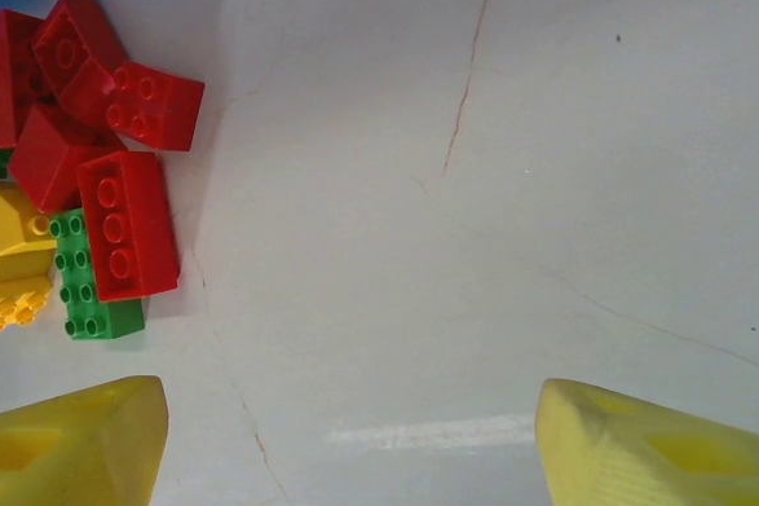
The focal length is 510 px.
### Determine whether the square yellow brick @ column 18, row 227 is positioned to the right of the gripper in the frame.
No.

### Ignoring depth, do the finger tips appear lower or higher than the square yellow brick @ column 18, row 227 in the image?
Lower.

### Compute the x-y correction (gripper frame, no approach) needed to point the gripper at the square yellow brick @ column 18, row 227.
Left: 16.0 cm, then down: 3.9 cm.

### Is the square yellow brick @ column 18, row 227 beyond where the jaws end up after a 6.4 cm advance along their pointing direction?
Yes.

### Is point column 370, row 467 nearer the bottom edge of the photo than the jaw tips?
Yes.

